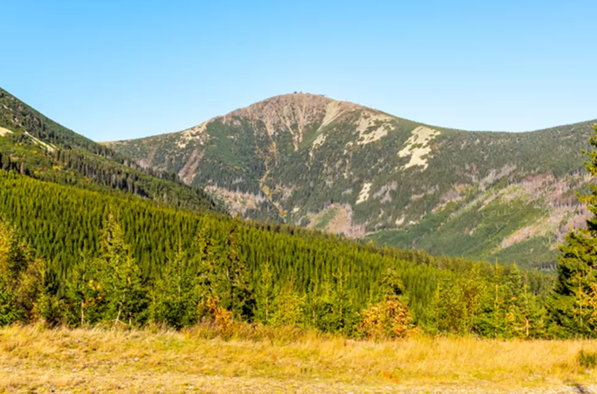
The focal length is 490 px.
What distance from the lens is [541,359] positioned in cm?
1674

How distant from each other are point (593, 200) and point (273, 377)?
102 feet

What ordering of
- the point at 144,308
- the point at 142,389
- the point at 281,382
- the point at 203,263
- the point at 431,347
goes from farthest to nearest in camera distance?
1. the point at 203,263
2. the point at 144,308
3. the point at 431,347
4. the point at 281,382
5. the point at 142,389

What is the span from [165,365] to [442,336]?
43.3 ft

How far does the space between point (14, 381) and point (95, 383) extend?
5.45 ft

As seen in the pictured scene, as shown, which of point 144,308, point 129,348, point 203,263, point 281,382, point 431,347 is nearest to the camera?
point 281,382

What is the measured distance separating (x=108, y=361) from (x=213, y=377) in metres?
3.28

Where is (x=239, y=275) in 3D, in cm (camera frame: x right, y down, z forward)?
(-790, 1050, 6566)

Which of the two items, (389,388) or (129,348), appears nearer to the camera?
(389,388)

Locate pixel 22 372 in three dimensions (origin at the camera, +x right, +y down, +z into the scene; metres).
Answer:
(-6.65, 4.24, 11.65)

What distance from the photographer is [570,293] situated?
3808 centimetres

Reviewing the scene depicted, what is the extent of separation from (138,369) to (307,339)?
7.70 m

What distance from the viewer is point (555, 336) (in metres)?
33.9

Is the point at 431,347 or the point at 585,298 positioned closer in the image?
the point at 431,347

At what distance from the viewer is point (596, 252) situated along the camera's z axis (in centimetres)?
3447

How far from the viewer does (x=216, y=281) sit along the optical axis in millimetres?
62581

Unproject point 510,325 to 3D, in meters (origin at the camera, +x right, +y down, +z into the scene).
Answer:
(16.01, 9.75, 37.71)

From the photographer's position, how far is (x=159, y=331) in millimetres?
18815

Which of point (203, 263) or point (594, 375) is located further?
point (203, 263)

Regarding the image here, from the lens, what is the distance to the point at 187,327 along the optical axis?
69.7ft

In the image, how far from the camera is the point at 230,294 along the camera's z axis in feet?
212

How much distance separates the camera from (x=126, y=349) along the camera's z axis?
1547 centimetres

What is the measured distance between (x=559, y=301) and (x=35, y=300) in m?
50.2
